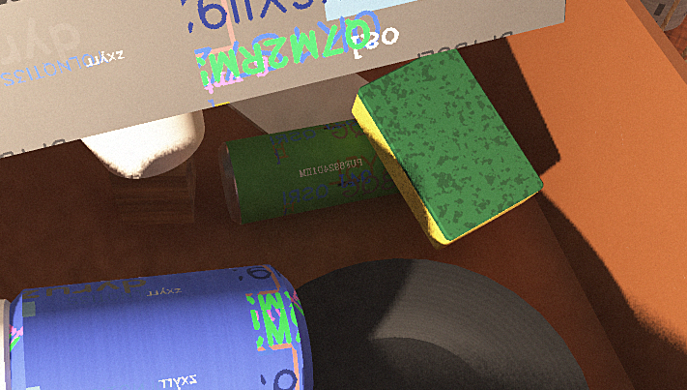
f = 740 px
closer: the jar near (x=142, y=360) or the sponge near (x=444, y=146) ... The jar.
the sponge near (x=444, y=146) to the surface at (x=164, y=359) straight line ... 8.6in.
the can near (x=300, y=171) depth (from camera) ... 17.8in.
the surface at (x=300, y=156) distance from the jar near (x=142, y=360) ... 7.9in.
